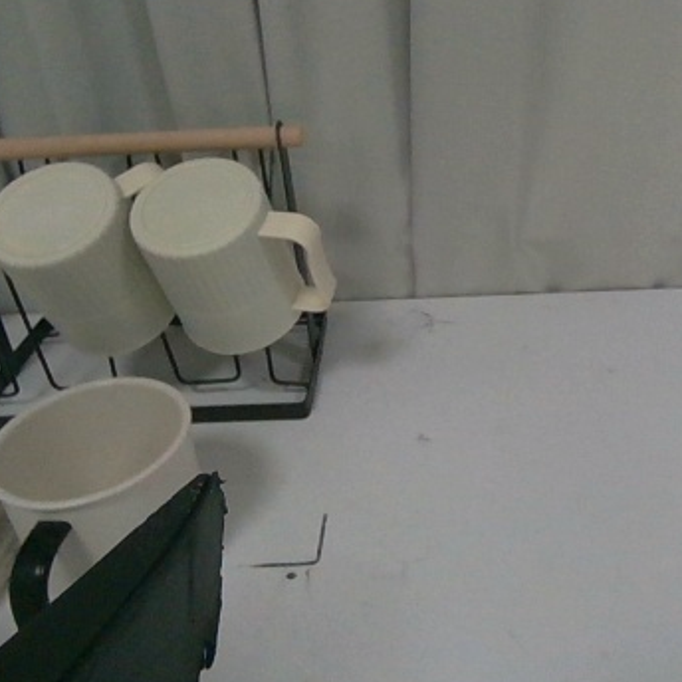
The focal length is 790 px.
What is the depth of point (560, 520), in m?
0.440
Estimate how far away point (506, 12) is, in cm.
49.8
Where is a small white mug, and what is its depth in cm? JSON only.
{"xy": [100, 454], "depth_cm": 42.9}
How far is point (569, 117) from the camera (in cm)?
55.1
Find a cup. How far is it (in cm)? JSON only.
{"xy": [215, 242], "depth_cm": 42.1}
